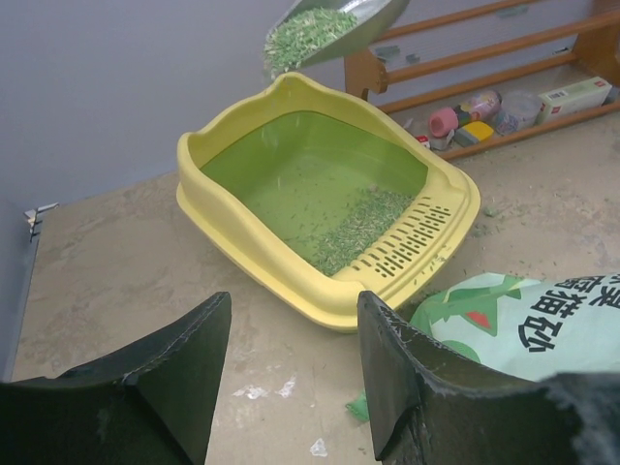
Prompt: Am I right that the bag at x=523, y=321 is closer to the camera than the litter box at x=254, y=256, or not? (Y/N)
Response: Y.

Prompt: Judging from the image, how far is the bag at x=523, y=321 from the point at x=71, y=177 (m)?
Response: Around 0.727 m.

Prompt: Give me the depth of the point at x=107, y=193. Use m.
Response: Around 0.680 m.

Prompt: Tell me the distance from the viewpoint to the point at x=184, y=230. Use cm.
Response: Around 59.5 cm.

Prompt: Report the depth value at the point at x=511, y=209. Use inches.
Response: Around 21.3 in.

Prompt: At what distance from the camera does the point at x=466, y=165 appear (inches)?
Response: Around 24.0 in.

